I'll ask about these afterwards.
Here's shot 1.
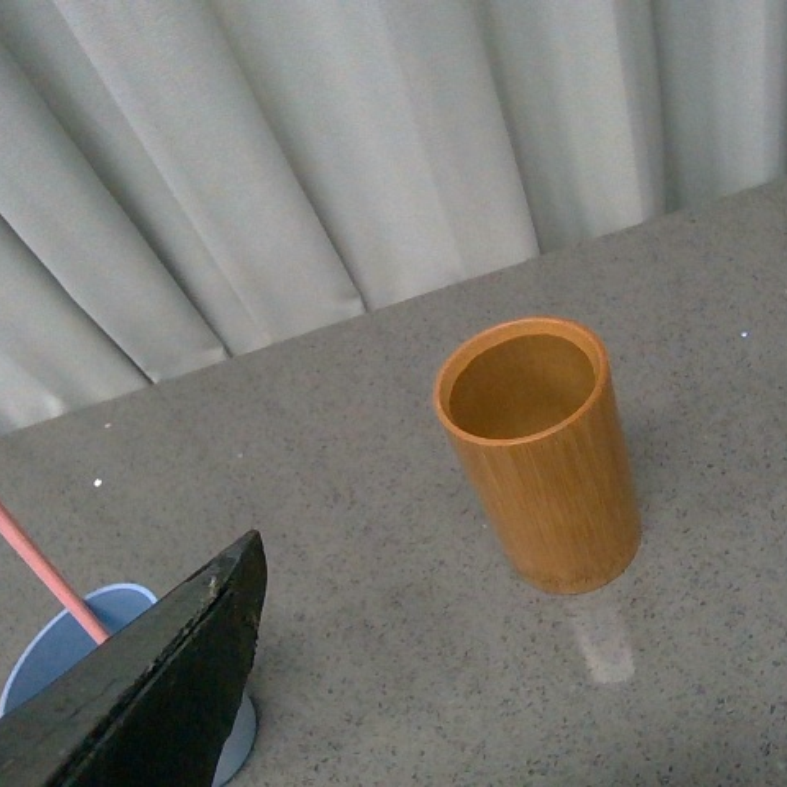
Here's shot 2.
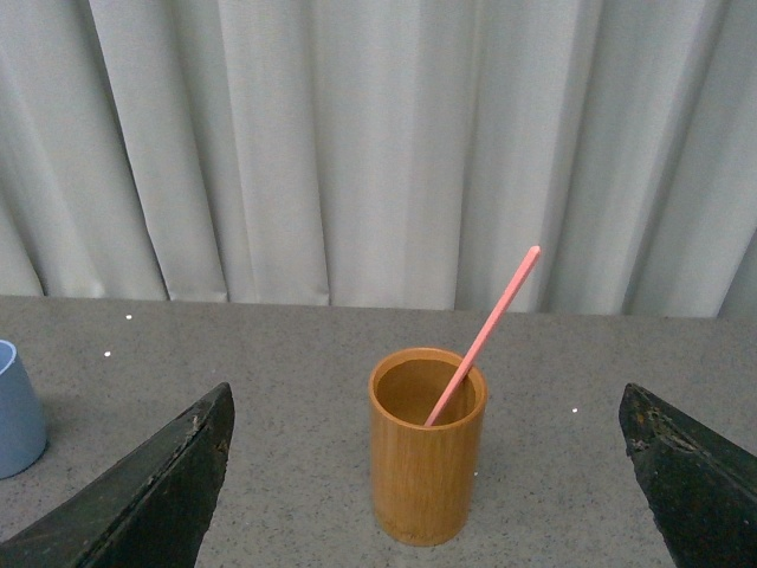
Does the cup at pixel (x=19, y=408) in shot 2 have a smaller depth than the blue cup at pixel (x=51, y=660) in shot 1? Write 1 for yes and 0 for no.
0
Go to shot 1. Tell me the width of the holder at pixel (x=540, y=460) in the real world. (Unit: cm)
About 7.6 cm.
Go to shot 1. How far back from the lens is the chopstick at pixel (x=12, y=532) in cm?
About 29.2 cm.
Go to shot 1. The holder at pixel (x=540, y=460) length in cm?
About 15.0 cm.
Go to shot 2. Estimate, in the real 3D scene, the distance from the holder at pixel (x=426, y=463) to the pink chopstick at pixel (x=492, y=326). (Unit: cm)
About 10.1 cm.
